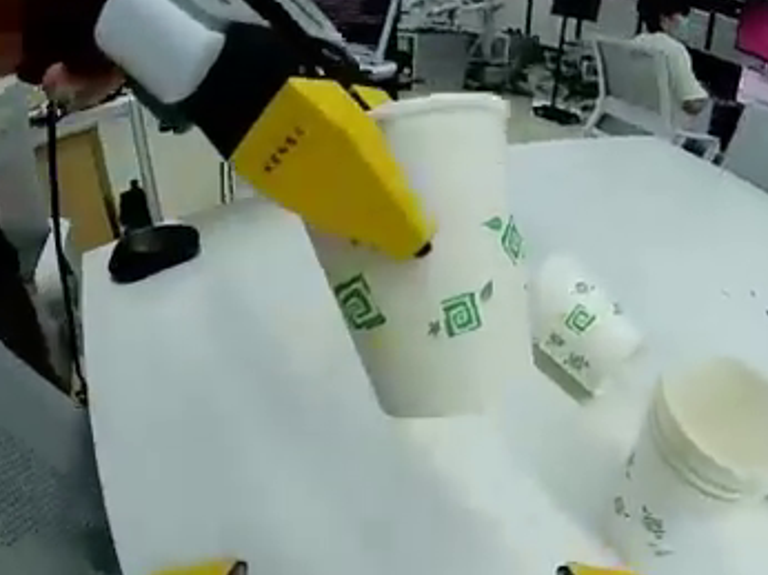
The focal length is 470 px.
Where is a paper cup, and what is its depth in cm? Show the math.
Location: (436, 325)
Edges: (325, 269), (523, 246)
Span in the image = √((523 - 325)² + (269 - 246)²) = 199 px
True span ≈ 5.3 cm
Depth = focal length × true span / span in the image = 470 × 5.3 / 199 = 12.5 cm
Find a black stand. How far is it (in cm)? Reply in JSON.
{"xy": [551, 109], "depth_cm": 394.5}
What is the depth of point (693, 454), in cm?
14.6
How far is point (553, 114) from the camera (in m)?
3.911
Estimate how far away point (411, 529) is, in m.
0.233
